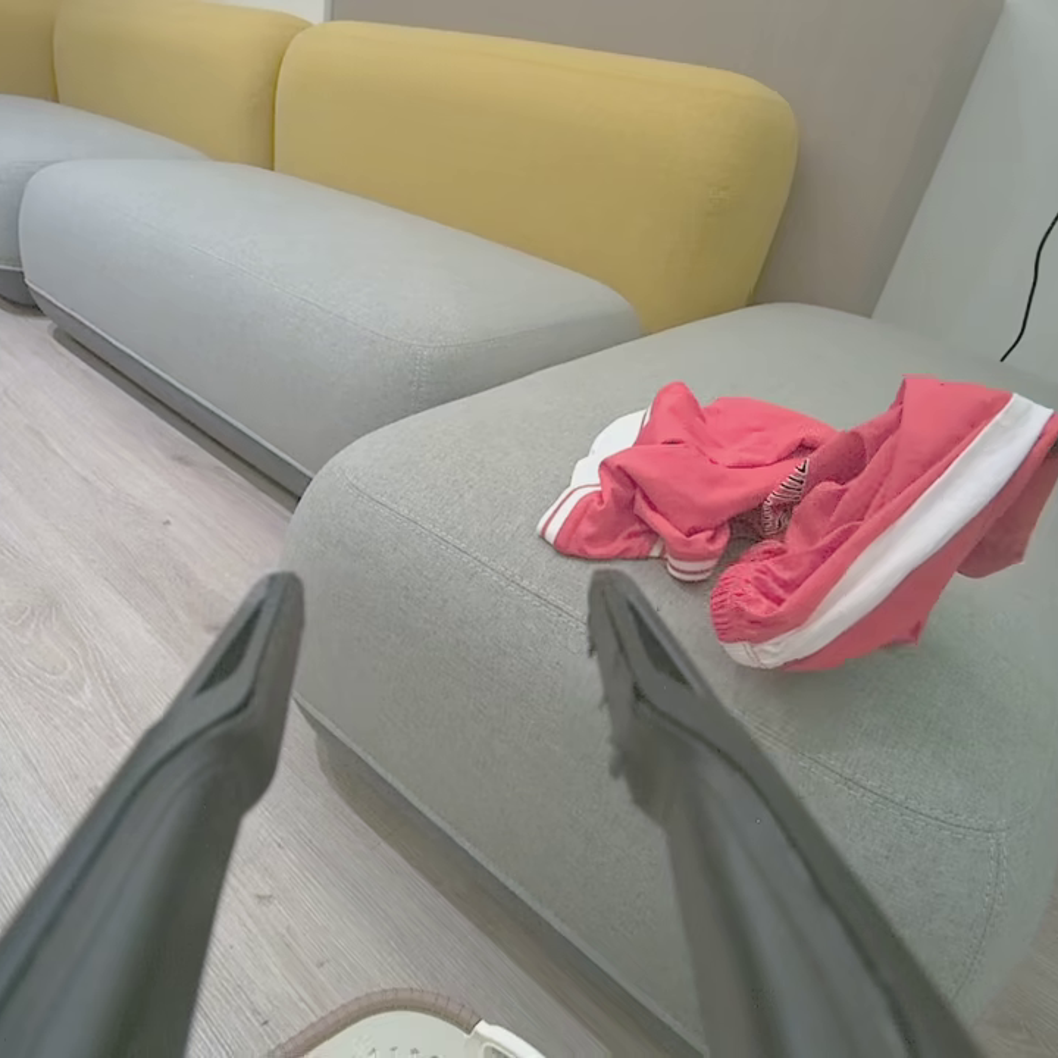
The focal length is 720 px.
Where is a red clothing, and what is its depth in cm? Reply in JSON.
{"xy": [889, 504], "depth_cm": 33.2}
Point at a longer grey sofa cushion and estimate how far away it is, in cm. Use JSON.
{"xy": [916, 739], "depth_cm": 38.5}
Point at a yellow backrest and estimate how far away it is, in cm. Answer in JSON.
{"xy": [609, 159], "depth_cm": 119.4}
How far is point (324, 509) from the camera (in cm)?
57.6
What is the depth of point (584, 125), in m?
1.208
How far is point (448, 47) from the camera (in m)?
1.395
